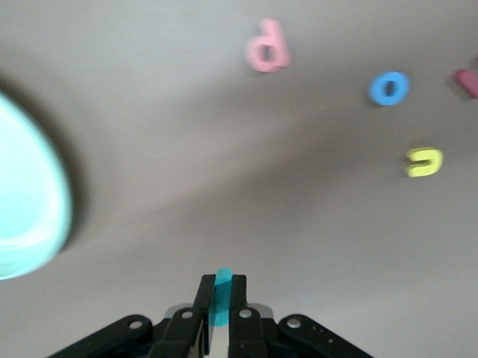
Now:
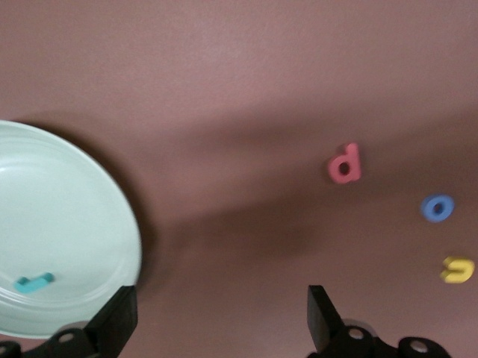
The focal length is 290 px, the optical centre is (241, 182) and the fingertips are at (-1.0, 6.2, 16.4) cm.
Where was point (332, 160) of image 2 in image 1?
[250, 43]
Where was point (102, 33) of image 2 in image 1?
out of view
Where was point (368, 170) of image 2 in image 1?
[299, 52]
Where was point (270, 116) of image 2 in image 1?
out of view
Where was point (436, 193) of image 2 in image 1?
[384, 70]
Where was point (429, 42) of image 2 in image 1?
out of view
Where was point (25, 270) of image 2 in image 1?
out of view
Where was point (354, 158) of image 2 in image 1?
[278, 39]
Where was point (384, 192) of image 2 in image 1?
[322, 78]
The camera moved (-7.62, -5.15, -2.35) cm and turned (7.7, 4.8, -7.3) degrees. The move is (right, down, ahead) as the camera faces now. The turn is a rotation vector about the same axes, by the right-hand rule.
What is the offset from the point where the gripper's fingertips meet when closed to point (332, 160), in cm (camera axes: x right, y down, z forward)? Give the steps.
Same point in image 1: (250, 43)
Lens distortion: small
Without the rotation = (250, 43) rotated by (-7.7, -4.8, 7.3) degrees = (240, 89)
Disparity in x = 240 - 332 = -92 px
Pixels from centre = 240 - 241 = -1 px
Depth = (focal length * move right - pixels from centre * move ahead) / disparity = (290 * (-7.62) - (-1) * (-2.35)) / (-92) = (-2209.8 - 2.35) / (-92) = -2212.15 / (-92) = 24.0 cm
Right of the camera = (x - centre x) * depth / focal length = (332 - 241) * 24.0 / 290 = 7.5 cm
Down from the camera = (y - centre y) * depth / focal length = (160 - 182) * 24.0 / 290 = -1.8 cm
Offset = (right, down, depth) - fingertips = (7.5, -1.8, 24.0) - (-1.0, 6.2, 16.4) = (8.5, -8.0, 7.6) cm
Between the fingers? no
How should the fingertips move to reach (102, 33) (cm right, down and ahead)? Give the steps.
Same point in image 1: out of view, so can't triangulate
Depth ≈ 21.6 cm
Right of the camera = (x - centre x) * depth / focal length = (102 - 241) * 21.6 / 290 = -10.4 cm
Down from the camera = (y - centre y) * depth / focal length = (33 - 182) * 21.6 / 290 = -11.1 cm
Offset = (right, down, depth) - fingertips = (-10.4, -11.1, 21.6) - (-1.0, 6.2, 16.4) = (-9.4, -17.3, 5.2) cm
Between the fingers? no
